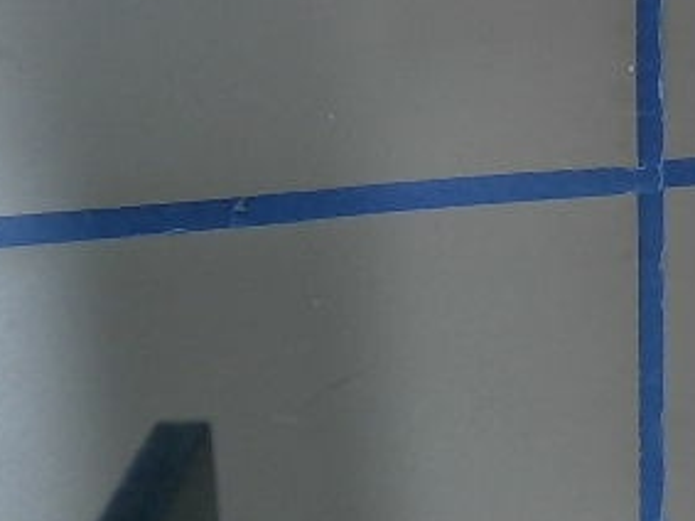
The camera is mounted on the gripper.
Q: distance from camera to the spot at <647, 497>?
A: 15.7 inches.
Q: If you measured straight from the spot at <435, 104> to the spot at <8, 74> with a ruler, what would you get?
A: 5.0 inches.
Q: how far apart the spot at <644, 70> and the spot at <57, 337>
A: 7.9 inches.
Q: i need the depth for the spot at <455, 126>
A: 14.1 inches.
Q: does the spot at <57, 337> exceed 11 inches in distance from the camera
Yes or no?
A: Yes.
